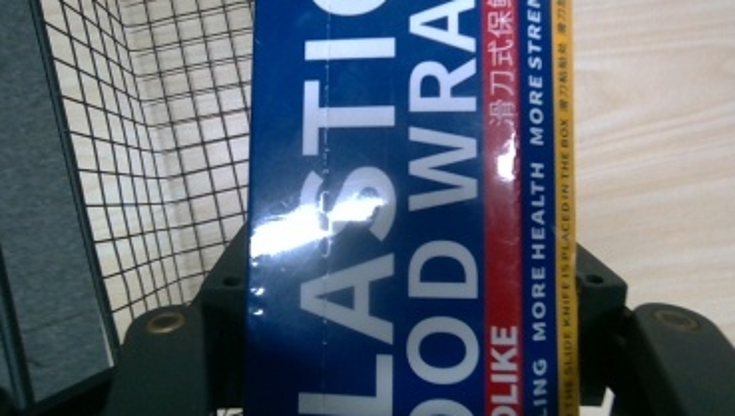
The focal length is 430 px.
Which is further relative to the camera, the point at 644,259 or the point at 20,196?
the point at 20,196

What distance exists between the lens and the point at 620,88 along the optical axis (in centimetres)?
23.6

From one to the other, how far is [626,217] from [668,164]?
3.7 cm

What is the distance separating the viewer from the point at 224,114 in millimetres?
216

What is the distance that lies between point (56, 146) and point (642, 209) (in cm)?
99.4

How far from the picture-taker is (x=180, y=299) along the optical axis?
215 mm

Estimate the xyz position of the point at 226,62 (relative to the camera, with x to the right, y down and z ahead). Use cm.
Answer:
(-7.1, -7.3, 21.5)

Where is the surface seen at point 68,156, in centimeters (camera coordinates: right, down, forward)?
(-10.5, -1.8, 14.6)

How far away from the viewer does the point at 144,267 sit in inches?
8.34

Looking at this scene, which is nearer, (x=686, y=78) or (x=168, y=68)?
(x=168, y=68)

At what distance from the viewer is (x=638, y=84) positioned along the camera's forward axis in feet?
0.779

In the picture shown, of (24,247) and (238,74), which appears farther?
(24,247)

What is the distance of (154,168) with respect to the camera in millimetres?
211

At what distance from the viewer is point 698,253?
0.243m

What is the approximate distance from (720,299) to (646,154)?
92 mm

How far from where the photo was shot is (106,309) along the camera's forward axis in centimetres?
14.7

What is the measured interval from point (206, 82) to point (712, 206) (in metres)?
0.279
